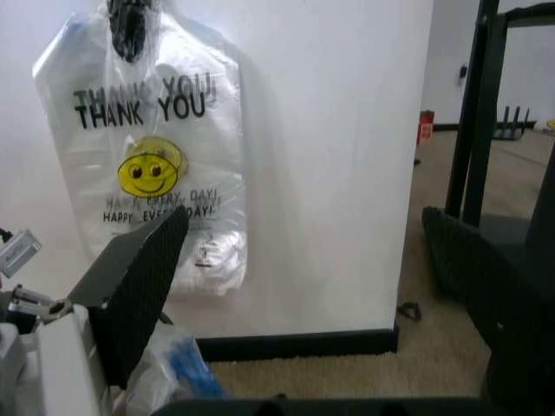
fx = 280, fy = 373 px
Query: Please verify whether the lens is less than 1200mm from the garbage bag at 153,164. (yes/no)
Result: Yes.
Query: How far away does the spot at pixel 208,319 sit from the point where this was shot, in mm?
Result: Approx. 637mm.
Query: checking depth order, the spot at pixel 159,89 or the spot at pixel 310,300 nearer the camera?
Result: The spot at pixel 159,89.
